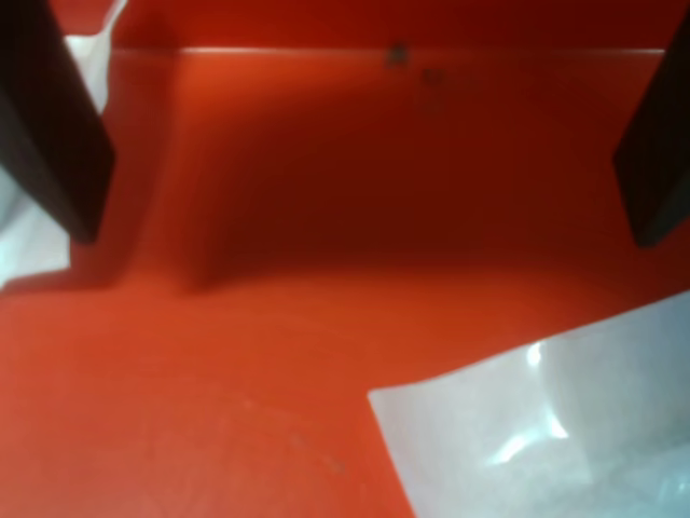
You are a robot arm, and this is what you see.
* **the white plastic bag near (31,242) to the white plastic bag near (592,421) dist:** 102 millimetres
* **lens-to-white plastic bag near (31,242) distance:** 123 millimetres
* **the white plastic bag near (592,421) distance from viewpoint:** 100 millimetres
